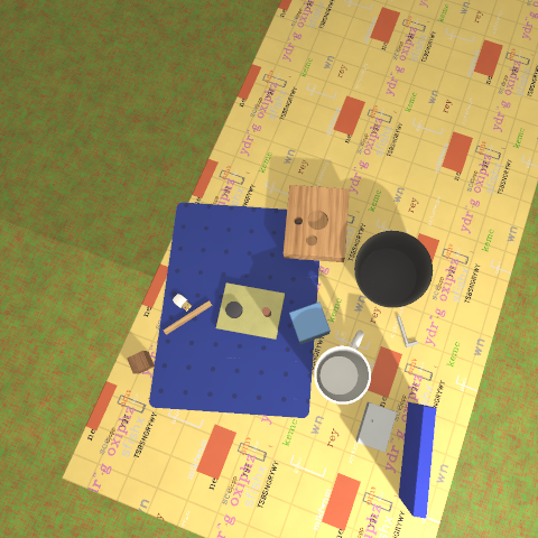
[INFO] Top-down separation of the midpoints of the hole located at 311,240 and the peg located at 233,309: 16.7 centimeters
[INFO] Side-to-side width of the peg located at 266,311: 1.3 centimeters
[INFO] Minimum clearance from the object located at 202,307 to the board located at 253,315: 1.6 centimeters
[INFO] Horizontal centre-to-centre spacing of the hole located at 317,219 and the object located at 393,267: 14.6 centimeters
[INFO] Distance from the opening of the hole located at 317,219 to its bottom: 0.9 centimeters
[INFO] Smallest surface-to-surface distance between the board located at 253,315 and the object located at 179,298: 4.8 centimeters
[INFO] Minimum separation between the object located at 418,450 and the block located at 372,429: 2.0 centimeters
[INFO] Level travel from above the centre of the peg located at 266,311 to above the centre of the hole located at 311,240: 13.6 centimeters
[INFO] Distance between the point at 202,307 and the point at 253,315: 8.6 centimeters
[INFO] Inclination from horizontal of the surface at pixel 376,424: 2 deg
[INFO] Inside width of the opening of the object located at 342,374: 7.3 centimeters
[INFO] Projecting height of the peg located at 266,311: 2.6 centimeters
